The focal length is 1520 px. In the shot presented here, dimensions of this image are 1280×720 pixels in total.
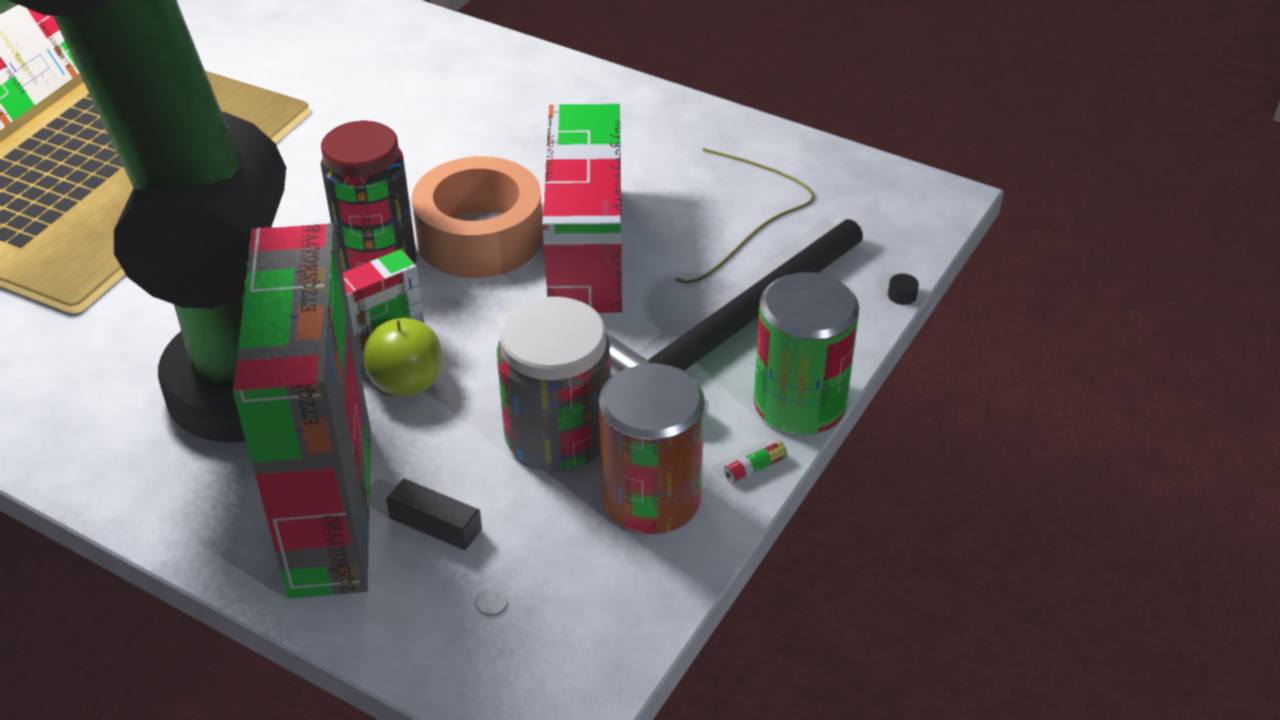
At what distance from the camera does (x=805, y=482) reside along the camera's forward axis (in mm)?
1158

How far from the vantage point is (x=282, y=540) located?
1024mm

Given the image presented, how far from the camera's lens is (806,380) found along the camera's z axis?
3.728 ft

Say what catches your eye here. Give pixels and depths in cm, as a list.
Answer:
- jar [367,192]: 123.8 cm

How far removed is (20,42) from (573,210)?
2.049ft

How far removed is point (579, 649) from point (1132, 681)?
1.22 m

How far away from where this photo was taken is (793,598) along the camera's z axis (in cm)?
211.8

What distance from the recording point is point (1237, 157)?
286.7 cm

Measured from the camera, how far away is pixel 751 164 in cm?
143.8

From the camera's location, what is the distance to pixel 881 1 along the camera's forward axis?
3282 millimetres

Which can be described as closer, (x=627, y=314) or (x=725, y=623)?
(x=627, y=314)

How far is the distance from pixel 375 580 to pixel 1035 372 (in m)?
1.60

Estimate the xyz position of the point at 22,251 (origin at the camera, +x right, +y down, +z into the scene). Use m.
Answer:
(-0.541, -0.095, 1.329)

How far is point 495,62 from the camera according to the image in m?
1.57

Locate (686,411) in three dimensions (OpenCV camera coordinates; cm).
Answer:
(3.2, 3.6, 104.8)

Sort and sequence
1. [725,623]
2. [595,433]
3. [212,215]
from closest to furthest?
[212,215] → [595,433] → [725,623]

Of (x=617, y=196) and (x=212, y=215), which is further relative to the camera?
(x=617, y=196)

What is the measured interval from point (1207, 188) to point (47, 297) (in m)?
2.18
